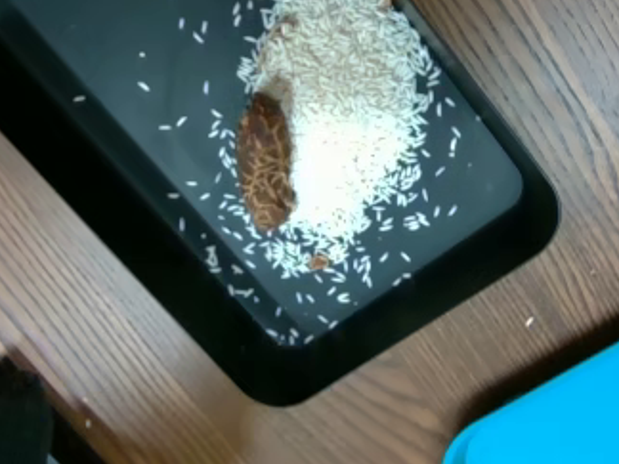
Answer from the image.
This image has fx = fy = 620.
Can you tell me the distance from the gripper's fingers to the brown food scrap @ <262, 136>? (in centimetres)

The gap is 20.8 cm.

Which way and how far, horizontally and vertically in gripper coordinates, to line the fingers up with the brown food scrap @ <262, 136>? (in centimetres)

Shift 4.0 cm left and 3.4 cm down.

